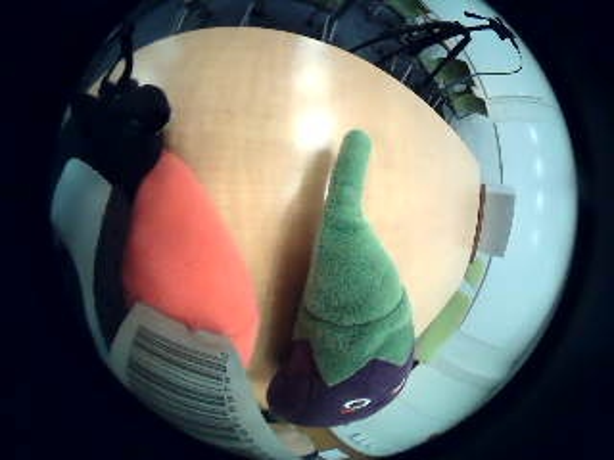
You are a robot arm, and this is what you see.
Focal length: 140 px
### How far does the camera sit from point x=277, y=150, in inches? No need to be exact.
2 in.

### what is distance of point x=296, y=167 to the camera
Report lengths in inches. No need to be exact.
2 in.

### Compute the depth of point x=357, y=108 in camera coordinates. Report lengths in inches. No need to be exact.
2 in.

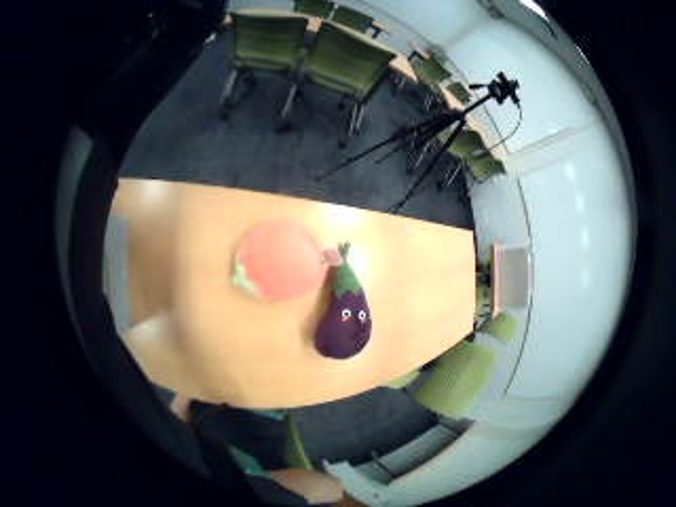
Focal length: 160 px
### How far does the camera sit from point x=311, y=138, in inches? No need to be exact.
45 in.

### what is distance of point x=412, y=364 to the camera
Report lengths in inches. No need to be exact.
15 in.

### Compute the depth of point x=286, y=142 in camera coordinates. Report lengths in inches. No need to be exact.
41 in.

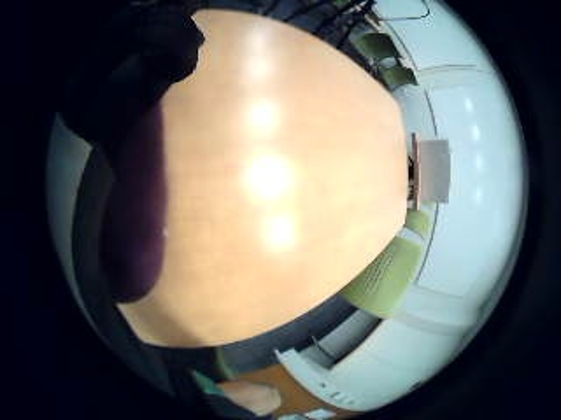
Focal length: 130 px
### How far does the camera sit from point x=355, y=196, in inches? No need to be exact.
7 in.

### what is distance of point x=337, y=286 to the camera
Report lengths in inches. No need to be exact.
7 in.

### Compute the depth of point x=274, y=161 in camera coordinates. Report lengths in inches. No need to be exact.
4 in.

